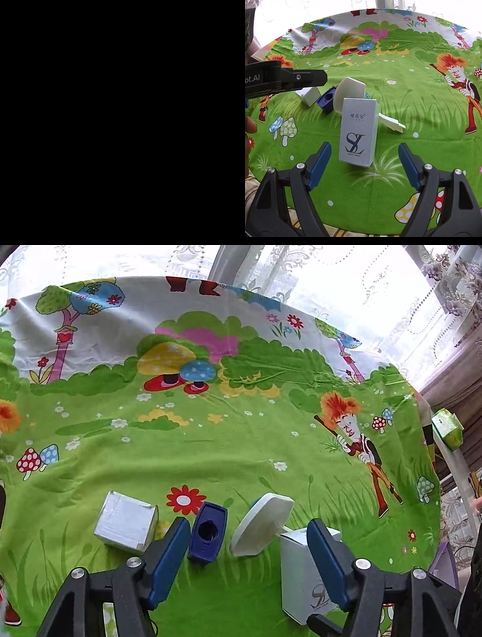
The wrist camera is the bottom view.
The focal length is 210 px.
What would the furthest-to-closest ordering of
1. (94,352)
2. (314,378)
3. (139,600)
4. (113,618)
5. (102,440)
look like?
1. (314,378)
2. (94,352)
3. (102,440)
4. (113,618)
5. (139,600)

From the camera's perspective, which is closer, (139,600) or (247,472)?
(139,600)

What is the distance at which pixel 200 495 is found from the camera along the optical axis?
0.21 meters

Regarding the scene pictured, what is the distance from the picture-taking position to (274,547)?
195 mm

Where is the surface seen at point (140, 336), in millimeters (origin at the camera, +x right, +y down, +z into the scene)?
(-150, -160, 265)

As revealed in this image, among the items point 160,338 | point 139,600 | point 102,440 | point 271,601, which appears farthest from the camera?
point 160,338

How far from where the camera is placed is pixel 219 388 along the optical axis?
318 mm

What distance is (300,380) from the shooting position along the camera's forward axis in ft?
1.26

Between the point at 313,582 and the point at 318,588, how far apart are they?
0.01 metres

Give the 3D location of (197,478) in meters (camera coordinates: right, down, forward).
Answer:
(-0.046, 0.039, 0.217)

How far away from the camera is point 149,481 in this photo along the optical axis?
7.71 inches

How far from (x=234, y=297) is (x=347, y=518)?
427mm

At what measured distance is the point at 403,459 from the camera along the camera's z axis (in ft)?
1.12

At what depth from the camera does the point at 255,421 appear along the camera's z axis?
11.93 inches

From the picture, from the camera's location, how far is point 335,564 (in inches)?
2.70

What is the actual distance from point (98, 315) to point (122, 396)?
0.497ft

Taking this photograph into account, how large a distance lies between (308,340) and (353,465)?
288 mm

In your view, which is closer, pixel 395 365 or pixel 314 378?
pixel 314 378

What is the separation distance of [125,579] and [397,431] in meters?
0.51

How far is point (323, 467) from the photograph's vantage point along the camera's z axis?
0.29 meters

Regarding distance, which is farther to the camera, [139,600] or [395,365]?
[395,365]

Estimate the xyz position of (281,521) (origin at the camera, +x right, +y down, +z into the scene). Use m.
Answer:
(0.035, 0.069, 0.172)

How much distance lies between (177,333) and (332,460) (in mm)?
320
